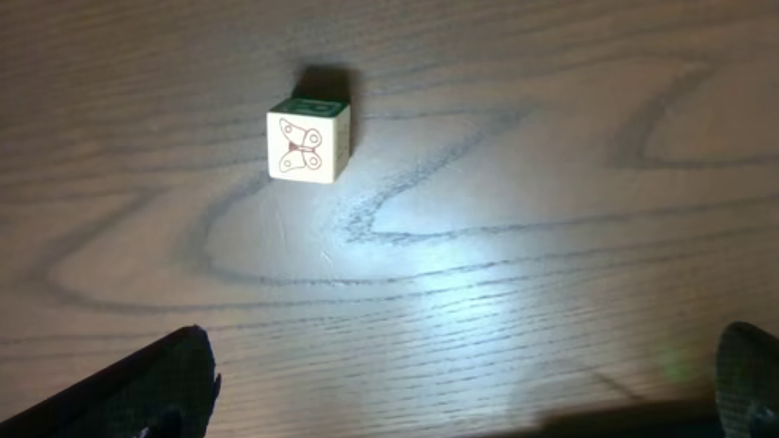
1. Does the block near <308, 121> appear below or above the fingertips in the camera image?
above
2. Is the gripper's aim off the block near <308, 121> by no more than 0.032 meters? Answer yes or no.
no
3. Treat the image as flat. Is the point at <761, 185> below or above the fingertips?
above
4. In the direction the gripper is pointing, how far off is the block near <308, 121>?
approx. 0.136 meters
